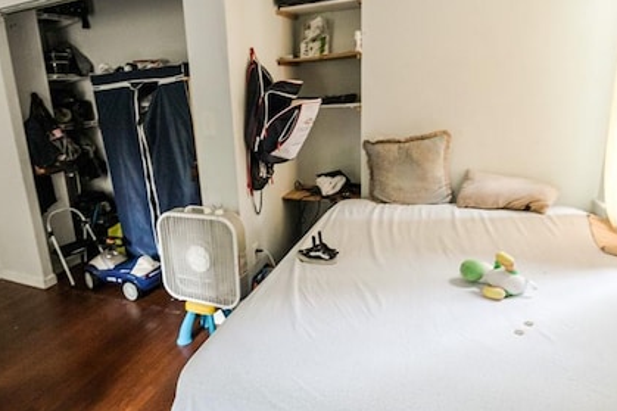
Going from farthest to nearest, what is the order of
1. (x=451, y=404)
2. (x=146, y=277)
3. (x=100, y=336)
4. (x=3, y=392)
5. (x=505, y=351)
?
(x=146, y=277) → (x=100, y=336) → (x=3, y=392) → (x=505, y=351) → (x=451, y=404)

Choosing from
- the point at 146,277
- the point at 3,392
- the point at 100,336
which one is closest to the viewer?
the point at 3,392

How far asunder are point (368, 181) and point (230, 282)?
4.14 feet

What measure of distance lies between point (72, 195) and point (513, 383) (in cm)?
330

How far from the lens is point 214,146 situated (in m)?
2.32

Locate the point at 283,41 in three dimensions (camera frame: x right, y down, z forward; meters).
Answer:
(-0.20, -1.16, 2.90)

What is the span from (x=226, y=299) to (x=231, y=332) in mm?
893

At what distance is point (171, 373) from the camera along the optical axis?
1.99 meters

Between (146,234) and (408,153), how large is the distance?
6.21ft

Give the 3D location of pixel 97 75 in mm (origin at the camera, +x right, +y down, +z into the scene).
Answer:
(-1495, -920, 2695)

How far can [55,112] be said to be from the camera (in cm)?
297

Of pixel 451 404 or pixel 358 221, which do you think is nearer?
pixel 451 404

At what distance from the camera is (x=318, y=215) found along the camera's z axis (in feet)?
11.0

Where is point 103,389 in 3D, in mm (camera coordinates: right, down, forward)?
(-1000, 899, 1851)

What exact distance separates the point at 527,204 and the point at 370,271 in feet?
4.16

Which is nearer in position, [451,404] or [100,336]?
[451,404]

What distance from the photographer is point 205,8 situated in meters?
2.09

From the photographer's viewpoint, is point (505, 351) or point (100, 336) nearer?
point (505, 351)

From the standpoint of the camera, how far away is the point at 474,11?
2.57 metres

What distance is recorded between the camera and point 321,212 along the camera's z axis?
3322mm

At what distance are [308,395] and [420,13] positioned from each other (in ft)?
7.80

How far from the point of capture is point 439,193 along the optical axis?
268 cm

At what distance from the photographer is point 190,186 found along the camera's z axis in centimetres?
264
